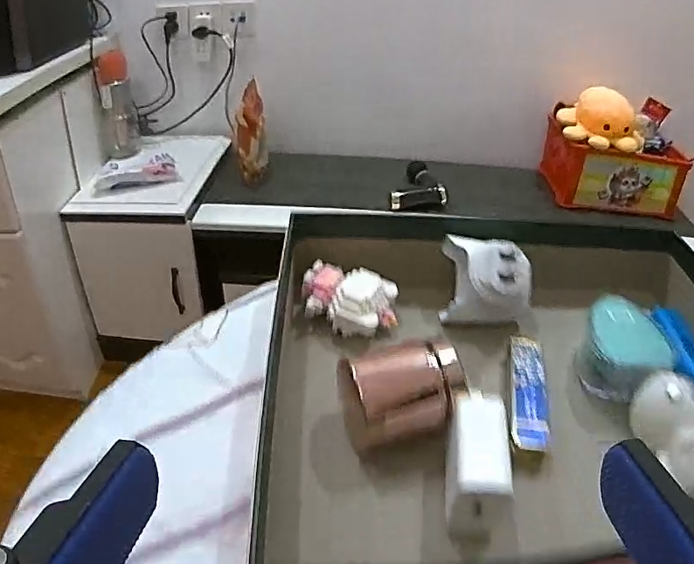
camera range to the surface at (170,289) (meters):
1.150
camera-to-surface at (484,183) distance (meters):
1.254
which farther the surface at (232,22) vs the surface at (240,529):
surface at (232,22)
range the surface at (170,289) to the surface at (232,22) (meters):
0.646
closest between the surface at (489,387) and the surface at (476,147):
surface at (489,387)
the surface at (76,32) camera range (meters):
1.048
